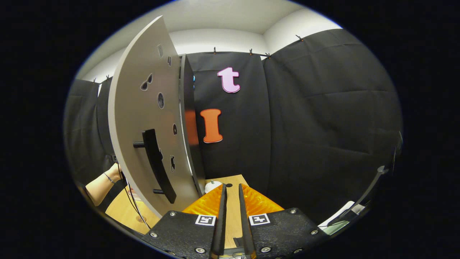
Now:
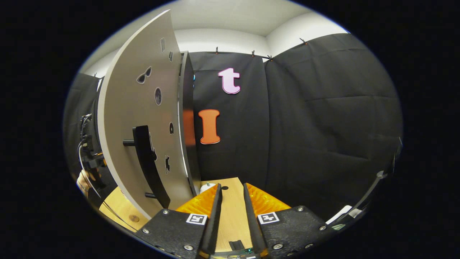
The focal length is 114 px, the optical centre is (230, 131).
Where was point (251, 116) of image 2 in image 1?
[251, 114]
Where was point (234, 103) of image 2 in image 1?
[235, 102]
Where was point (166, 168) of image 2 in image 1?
[172, 166]
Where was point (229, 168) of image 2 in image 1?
[233, 165]
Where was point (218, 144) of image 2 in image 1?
[220, 142]
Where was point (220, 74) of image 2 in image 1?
[219, 74]
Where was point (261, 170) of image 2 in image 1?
[264, 167]
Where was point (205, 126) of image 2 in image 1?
[207, 126]
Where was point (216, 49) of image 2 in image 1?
[214, 49]
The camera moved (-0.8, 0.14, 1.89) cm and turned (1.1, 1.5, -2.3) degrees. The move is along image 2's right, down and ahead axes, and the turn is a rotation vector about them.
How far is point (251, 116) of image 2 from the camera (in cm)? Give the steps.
Match in image 1: (251, 114)
Lens distortion: small
Corrected for the turn = (251, 114) rotated by (-1.1, -1.5, 2.3) degrees = (248, 117)
Parallax in x = 248 − 251 = -3 px, too small to triangulate
Depth by eye ≈ 97.3 cm
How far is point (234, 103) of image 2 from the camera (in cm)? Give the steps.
Match in image 1: (235, 102)
Lens distortion: too large to triangulate
Depth by eye ≈ 94.4 cm
